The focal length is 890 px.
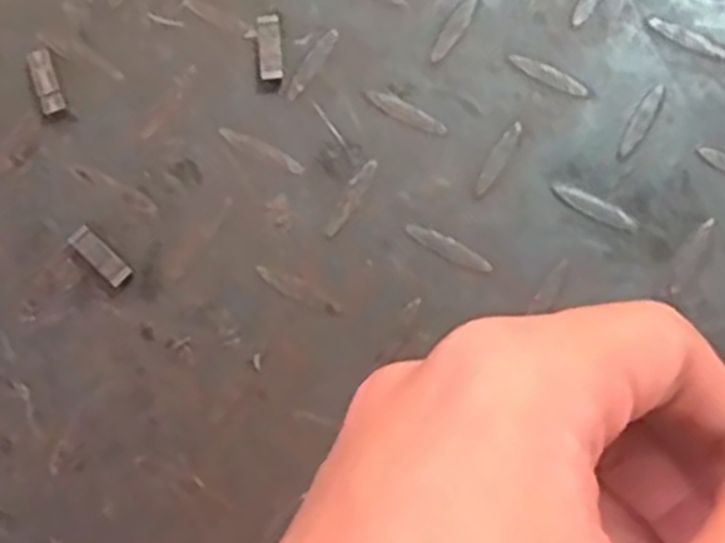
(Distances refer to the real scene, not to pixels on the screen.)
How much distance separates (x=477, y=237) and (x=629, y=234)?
3.9cm

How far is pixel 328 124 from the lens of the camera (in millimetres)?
235

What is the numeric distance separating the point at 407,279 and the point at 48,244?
0.09m

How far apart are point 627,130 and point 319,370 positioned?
0.10 m

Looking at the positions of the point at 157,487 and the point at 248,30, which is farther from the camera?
the point at 248,30

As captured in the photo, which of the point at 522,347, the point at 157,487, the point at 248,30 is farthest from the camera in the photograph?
the point at 248,30

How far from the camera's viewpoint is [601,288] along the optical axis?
22.8 centimetres

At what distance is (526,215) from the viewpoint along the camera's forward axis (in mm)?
232

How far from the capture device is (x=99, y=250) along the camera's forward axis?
221 millimetres

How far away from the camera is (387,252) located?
228 millimetres

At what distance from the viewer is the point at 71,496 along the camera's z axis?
211 millimetres

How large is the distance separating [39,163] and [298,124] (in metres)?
0.07

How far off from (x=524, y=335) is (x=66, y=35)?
16.5 cm

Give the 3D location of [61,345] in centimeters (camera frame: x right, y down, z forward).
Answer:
(-7.5, 1.9, 22.0)

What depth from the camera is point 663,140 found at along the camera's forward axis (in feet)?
0.78

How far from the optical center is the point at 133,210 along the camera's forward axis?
227 mm

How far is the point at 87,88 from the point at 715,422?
172mm

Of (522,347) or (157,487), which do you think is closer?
(522,347)

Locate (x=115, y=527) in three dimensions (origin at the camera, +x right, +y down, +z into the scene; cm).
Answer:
(-5.9, 6.1, 21.1)

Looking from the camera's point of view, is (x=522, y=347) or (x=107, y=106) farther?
(x=107, y=106)

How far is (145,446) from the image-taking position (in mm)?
216

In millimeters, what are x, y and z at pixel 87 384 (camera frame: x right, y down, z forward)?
(-68, 28, 218)

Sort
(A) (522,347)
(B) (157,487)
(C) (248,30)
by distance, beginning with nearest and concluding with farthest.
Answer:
(A) (522,347) < (B) (157,487) < (C) (248,30)
